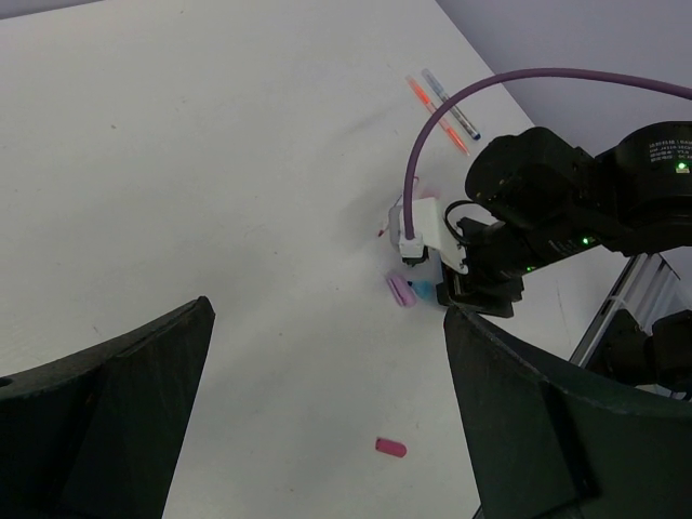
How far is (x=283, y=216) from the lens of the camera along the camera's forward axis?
473mm

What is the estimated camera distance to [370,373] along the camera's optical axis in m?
0.453

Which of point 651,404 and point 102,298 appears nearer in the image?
point 651,404

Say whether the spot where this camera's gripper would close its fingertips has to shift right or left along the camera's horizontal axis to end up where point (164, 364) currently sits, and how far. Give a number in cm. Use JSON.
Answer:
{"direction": "left", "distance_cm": 4.2}

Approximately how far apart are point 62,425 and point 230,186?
16.12 inches

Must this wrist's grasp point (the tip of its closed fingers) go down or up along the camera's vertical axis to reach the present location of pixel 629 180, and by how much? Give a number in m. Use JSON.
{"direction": "up", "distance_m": 0.076}

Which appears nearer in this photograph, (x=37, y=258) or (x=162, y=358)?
(x=162, y=358)

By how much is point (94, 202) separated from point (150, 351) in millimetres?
355

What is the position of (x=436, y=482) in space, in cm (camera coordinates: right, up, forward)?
(9.7, -23.2, 44.3)

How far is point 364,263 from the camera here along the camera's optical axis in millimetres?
498

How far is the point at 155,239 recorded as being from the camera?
0.407 metres

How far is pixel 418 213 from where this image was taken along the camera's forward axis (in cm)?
38.0

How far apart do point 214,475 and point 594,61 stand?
0.782 meters

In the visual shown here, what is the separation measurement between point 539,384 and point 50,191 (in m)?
0.437

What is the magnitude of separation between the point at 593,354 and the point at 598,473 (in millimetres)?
635

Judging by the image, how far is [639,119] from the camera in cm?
67.0

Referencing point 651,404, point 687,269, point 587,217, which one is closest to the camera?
point 651,404

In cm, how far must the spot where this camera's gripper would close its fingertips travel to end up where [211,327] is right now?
4.2

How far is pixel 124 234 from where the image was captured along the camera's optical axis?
396 mm

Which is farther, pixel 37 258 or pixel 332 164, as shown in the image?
pixel 332 164

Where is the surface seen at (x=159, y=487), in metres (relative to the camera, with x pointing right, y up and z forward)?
(-0.048, -0.059, 0.109)

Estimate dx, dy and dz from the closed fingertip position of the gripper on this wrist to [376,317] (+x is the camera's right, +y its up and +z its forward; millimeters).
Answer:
(42, -45, 330)

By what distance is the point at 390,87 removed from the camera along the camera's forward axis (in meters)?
0.620

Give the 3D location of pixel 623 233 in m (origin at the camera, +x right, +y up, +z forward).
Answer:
(0.197, 0.021, 0.296)

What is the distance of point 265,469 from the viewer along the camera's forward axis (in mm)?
379

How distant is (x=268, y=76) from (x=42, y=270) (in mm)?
340

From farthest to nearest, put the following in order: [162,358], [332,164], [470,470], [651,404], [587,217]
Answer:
[332,164] > [470,470] > [587,217] > [162,358] > [651,404]
